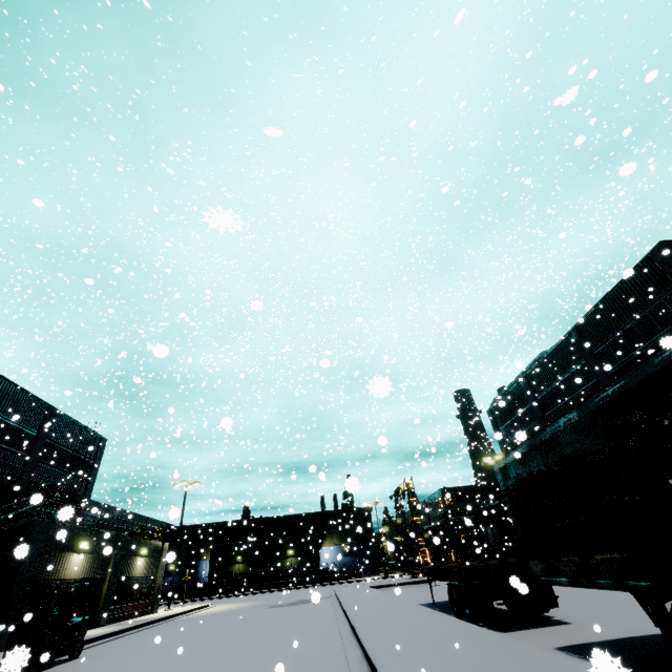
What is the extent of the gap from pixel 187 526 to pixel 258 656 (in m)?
62.9

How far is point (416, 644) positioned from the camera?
23.3 ft

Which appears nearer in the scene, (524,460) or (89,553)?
(524,460)

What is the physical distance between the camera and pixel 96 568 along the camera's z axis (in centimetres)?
2073

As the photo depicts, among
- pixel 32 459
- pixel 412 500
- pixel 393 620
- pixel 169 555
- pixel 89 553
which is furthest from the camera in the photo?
pixel 412 500

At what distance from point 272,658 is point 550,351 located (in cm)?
2901

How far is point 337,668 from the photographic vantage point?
23.6 feet

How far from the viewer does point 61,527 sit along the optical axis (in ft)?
59.6

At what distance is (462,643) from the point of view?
22.3ft

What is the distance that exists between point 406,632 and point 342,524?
60.9m

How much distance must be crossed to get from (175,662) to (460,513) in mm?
54763

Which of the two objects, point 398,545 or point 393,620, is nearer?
point 393,620

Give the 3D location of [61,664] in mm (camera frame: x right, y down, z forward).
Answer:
(-9315, 11131, 11398)

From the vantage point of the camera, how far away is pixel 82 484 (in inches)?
1238

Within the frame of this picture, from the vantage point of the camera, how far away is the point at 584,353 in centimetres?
2489

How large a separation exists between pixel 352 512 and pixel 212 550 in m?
25.0

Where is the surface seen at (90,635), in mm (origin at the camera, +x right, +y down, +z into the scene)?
(-11709, 14317, 16047)

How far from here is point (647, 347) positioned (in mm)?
20422

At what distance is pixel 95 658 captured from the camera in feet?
38.2

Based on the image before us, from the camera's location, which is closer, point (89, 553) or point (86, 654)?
point (86, 654)

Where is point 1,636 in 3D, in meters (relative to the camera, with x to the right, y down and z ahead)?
(-14.16, 12.74, 14.23)

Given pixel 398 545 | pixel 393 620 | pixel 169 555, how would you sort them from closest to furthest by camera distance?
1. pixel 169 555
2. pixel 393 620
3. pixel 398 545

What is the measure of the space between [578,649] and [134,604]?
29477mm
